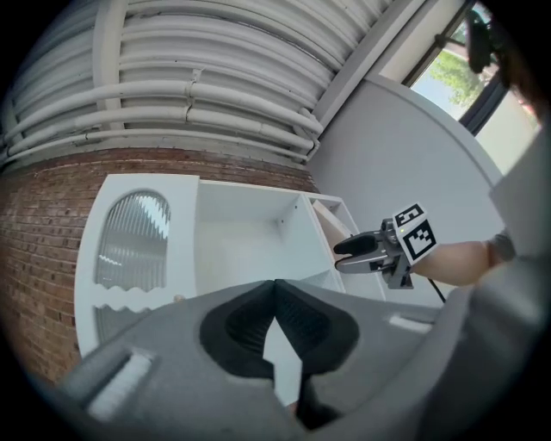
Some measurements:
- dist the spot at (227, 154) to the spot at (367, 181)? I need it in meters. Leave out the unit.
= 1.098
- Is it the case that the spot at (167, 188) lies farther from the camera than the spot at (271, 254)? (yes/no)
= No.
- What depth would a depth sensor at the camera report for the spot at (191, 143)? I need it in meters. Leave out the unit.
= 0.834
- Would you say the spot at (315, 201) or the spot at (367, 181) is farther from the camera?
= spot at (367, 181)
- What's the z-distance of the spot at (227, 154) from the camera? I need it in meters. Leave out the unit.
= 0.937
